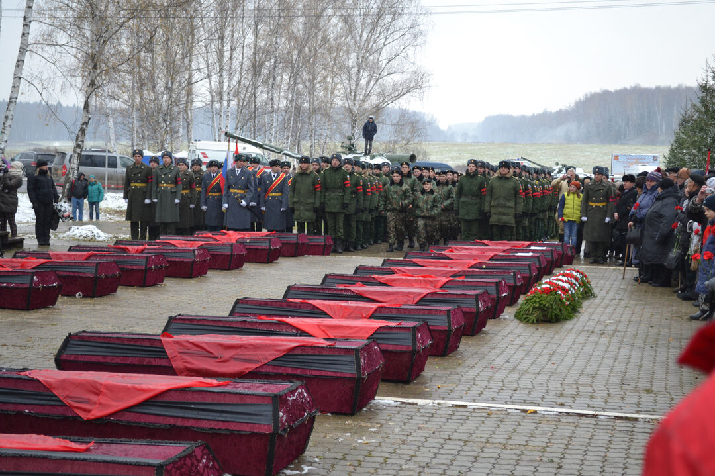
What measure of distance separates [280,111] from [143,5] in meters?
31.5

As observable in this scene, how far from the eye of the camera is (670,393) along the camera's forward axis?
283 inches

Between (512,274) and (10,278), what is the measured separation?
697 cm

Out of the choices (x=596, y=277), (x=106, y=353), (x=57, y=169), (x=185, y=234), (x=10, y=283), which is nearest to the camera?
(x=106, y=353)

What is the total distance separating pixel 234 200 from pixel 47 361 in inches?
519

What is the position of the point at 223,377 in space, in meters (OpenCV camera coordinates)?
(-1.04, 1.08, 6.25)

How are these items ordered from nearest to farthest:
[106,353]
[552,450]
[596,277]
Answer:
[552,450], [106,353], [596,277]

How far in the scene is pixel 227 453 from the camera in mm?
4762

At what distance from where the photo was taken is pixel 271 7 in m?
47.1

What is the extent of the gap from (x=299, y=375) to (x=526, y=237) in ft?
57.8

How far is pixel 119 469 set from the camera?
3.82 meters

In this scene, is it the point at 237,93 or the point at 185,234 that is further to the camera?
the point at 237,93

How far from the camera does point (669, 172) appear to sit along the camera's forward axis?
15.4 metres

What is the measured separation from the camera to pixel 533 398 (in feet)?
22.4

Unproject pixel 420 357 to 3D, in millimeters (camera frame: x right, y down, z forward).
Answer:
(566, 1067, 7223)

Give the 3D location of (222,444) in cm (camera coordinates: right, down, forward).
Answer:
(-80, 122, 477)

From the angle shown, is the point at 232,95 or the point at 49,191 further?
the point at 232,95

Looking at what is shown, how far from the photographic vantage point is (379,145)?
234 ft

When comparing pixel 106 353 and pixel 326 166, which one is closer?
pixel 106 353

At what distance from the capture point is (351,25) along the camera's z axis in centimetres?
4834

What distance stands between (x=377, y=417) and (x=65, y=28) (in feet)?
79.9

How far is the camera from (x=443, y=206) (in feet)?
69.3

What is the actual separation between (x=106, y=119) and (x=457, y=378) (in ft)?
171
